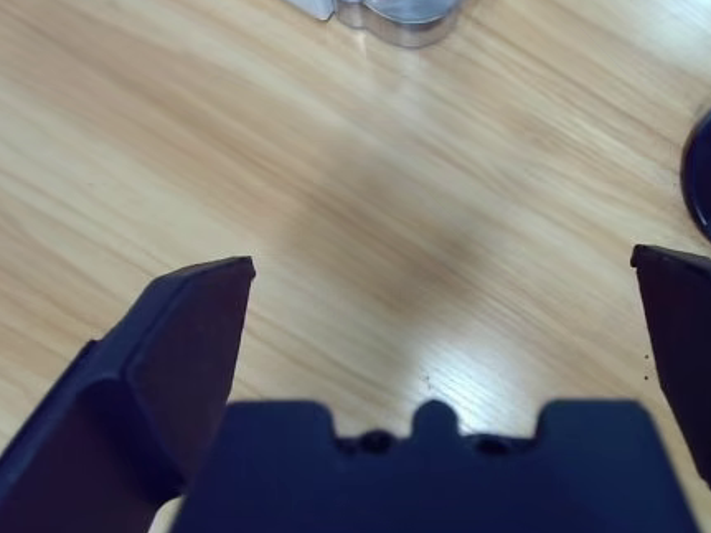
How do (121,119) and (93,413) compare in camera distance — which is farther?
(121,119)

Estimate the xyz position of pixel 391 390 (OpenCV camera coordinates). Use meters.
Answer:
(0.021, 0.073, 0.285)

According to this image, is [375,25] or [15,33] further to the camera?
[15,33]

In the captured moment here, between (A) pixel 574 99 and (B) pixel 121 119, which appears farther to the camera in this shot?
(B) pixel 121 119

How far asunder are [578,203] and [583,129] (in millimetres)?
47

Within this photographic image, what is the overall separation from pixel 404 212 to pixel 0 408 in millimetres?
255

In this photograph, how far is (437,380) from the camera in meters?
0.28

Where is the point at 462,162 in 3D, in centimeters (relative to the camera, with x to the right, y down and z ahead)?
(6.5, -6.3, 29.4)

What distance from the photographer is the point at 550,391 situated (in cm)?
27.5

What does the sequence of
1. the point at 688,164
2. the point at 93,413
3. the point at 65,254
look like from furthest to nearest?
1. the point at 65,254
2. the point at 688,164
3. the point at 93,413

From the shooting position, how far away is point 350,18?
0.30 meters

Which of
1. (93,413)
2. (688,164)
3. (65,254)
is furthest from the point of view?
(65,254)

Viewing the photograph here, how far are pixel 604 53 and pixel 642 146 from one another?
6.3cm

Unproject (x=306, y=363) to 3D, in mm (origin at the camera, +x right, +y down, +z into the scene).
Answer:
(-28, 57, 291)

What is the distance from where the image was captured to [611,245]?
280mm

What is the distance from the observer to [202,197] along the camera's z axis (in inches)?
12.08

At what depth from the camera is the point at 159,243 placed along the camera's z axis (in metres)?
0.31

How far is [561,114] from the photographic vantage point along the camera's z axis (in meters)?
0.29

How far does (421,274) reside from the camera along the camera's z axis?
0.29 meters

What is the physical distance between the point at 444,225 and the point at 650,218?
12.8 cm

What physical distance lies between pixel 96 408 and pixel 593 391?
27.0cm

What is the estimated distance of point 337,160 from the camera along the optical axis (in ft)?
0.99

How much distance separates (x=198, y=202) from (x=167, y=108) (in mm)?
59
